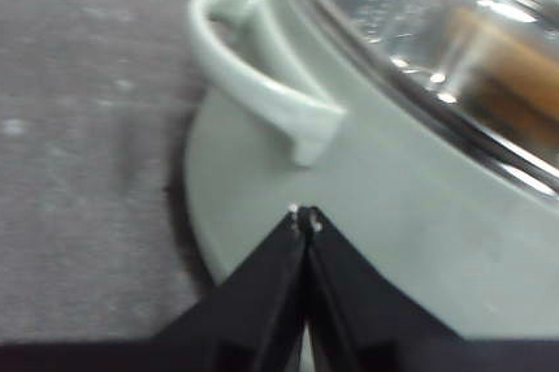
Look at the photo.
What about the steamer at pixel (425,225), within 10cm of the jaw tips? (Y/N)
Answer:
Y
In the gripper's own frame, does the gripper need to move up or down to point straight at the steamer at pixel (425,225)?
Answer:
down
